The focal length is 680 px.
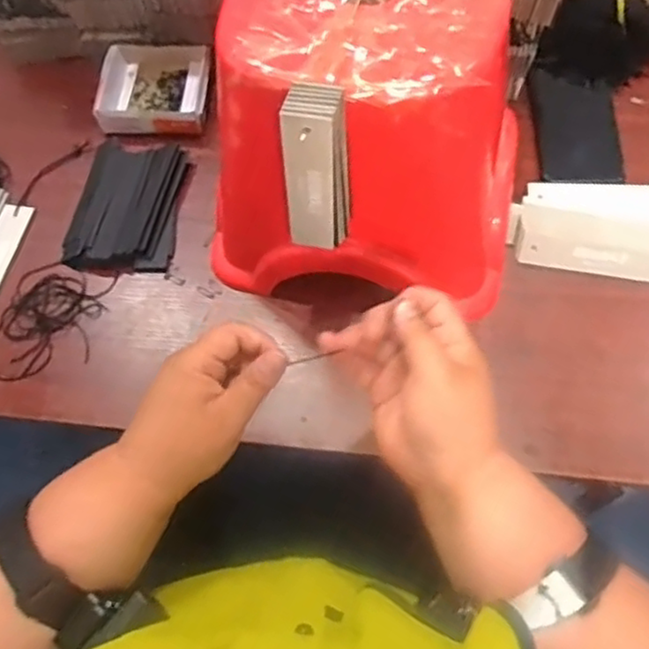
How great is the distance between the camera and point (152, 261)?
0.64 m

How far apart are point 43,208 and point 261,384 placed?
38.1 centimetres

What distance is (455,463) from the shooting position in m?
0.38

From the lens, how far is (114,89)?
72.4cm

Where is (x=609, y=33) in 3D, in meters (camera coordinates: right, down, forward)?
(0.295, -0.301, 0.703)

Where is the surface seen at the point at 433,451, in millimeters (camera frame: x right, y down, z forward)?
(63, 73, 390)

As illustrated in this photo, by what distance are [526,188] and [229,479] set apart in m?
0.52

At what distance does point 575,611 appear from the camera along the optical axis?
1.161 ft

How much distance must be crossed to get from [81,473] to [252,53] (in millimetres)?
289

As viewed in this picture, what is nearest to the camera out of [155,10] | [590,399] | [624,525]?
[590,399]

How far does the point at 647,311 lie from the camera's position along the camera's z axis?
58.9 centimetres

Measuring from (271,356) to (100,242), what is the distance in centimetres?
28.9

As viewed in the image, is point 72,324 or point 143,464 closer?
point 143,464

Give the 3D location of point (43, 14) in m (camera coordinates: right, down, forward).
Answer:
(-0.308, -0.340, 0.746)

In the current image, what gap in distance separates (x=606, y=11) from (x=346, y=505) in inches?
25.14

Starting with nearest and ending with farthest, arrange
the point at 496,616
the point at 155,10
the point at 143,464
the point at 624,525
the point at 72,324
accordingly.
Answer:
the point at 496,616 → the point at 143,464 → the point at 72,324 → the point at 155,10 → the point at 624,525

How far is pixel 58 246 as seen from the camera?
0.66 meters

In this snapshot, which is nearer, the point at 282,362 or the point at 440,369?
the point at 440,369

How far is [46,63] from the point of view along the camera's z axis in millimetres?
786

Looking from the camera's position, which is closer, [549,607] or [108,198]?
[549,607]

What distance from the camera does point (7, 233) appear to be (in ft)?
2.15

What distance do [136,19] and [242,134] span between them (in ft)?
1.05

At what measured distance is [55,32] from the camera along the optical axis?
0.76 m
